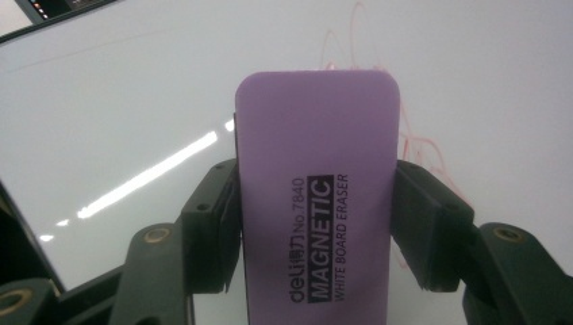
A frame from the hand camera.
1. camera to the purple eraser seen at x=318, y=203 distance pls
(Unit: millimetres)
87 millimetres
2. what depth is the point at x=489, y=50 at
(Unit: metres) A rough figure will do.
0.21 metres
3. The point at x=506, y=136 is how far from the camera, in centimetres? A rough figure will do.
20 centimetres
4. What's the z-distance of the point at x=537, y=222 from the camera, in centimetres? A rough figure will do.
20 centimetres
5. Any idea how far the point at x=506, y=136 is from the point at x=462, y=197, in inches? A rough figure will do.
2 inches
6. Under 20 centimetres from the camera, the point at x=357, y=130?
yes
